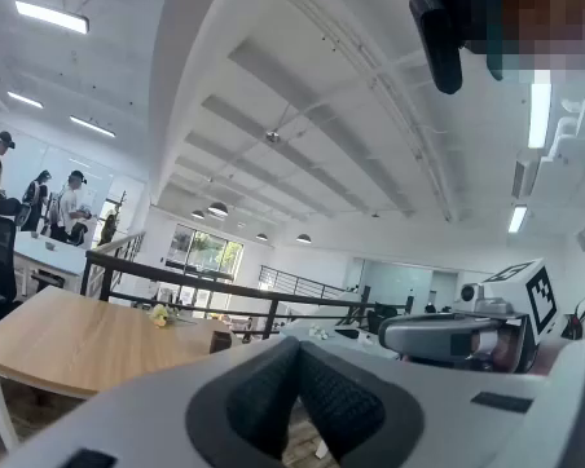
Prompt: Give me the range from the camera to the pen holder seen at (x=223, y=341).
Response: 82.4 cm.

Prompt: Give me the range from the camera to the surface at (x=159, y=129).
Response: 149.9 cm.

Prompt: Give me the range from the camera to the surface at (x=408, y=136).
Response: 233.4 cm.

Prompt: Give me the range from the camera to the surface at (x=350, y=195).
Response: 545.6 cm.

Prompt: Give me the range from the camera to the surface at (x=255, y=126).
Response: 360.3 cm.

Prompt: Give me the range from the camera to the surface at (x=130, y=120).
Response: 346.7 cm.

